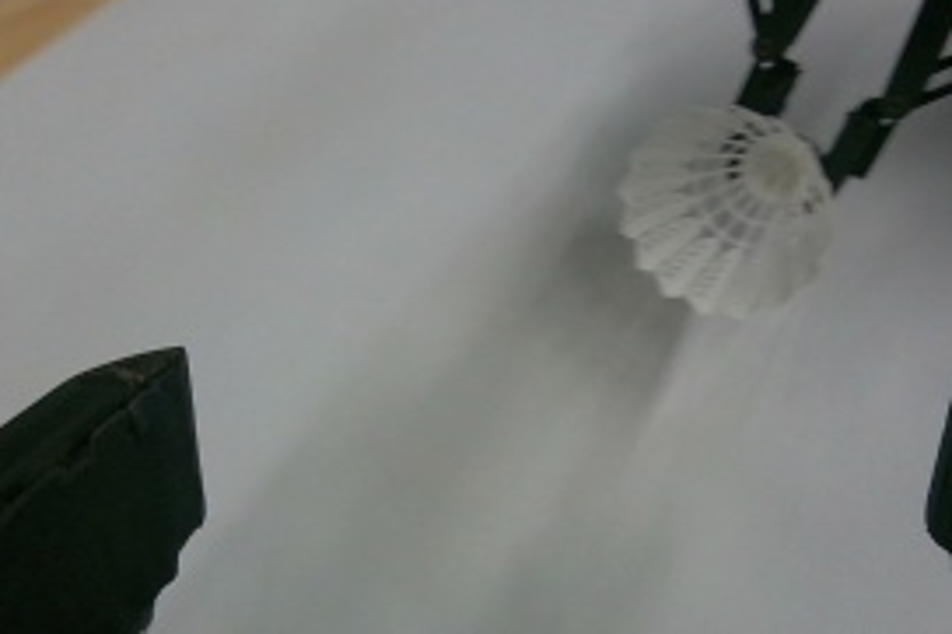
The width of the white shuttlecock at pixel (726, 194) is 70mm.
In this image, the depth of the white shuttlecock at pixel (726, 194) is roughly 255mm.
